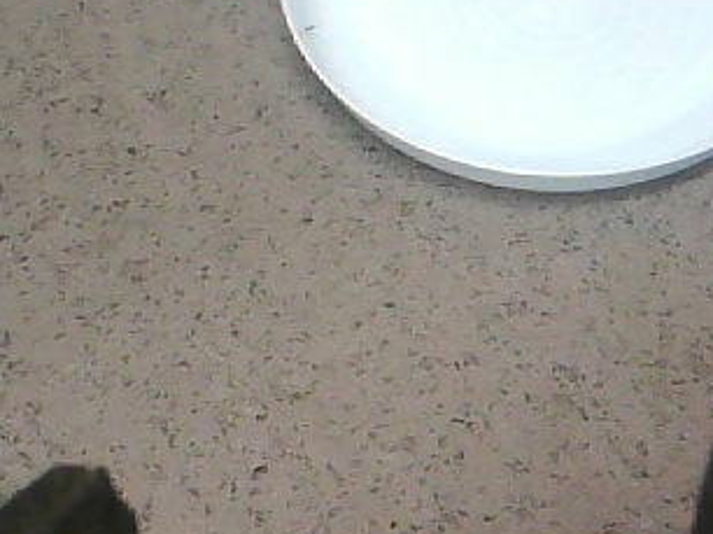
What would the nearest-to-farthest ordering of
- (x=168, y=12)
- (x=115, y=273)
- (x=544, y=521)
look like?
(x=544, y=521) < (x=115, y=273) < (x=168, y=12)

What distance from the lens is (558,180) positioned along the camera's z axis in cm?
33.3

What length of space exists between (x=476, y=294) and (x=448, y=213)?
0.030 m

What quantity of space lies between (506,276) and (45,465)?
0.139 metres

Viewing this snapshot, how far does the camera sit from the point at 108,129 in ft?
1.231

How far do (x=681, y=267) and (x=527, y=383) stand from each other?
0.196 feet

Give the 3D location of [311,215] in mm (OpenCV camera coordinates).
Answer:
(-14, -16, 350)

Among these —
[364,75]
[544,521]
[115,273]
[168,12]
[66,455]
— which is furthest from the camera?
[168,12]

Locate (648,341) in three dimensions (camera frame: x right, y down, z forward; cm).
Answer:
(8.2, 2.1, 31.7)

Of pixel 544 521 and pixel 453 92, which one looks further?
pixel 453 92

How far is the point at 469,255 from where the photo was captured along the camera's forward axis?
337 mm

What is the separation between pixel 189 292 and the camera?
1.111 feet

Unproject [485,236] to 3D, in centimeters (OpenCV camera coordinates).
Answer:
(3.9, -0.9, 34.0)

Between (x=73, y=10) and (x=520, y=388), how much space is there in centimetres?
21.1

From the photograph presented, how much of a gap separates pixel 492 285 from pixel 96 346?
0.379 ft

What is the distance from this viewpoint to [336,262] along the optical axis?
0.340 meters

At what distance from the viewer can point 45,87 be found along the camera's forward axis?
38.8cm

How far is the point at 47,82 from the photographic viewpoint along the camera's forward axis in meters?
0.389

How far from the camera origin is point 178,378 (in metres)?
0.323

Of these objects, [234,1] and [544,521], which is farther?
[234,1]

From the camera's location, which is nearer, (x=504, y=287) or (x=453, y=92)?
(x=504, y=287)

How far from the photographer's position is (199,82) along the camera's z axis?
15.10 inches
